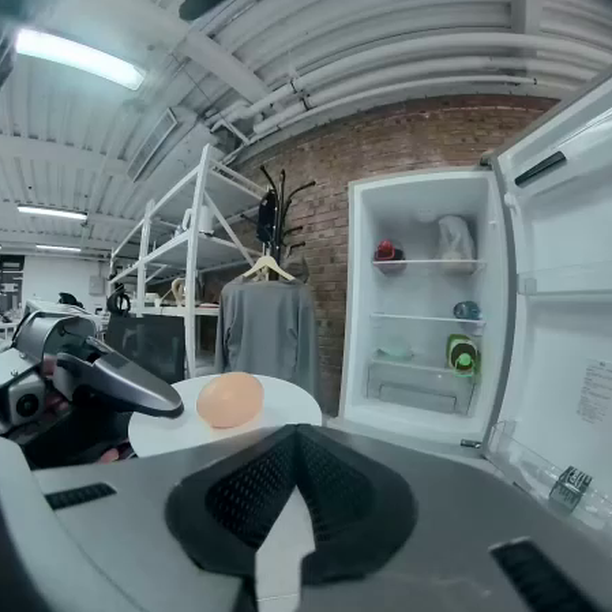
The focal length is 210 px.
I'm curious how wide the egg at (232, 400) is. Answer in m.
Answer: around 0.051 meters
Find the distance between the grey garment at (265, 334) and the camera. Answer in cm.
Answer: around 92.8 centimeters
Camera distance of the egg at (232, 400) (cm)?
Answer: around 15.1 centimeters
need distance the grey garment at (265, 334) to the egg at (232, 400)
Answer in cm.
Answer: around 78.4 centimeters
